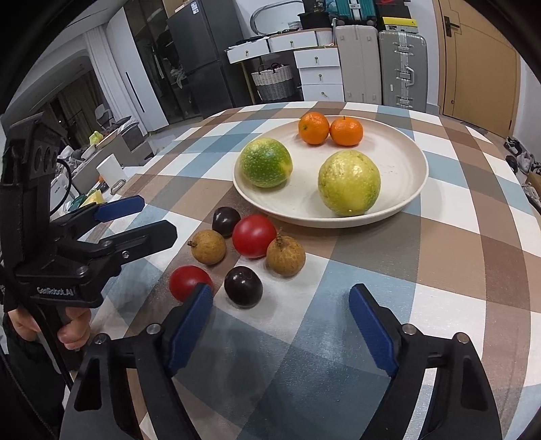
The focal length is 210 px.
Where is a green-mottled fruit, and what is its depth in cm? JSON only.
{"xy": [266, 162], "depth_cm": 19.2}
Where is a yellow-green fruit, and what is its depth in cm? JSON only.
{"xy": [349, 183], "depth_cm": 14.3}
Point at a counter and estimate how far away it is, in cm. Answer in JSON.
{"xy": [440, 237], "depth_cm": 14.6}
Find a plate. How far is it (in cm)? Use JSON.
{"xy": [406, 190], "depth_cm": 18.0}
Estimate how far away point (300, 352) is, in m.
0.120
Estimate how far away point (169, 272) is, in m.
0.187
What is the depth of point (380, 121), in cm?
31.0
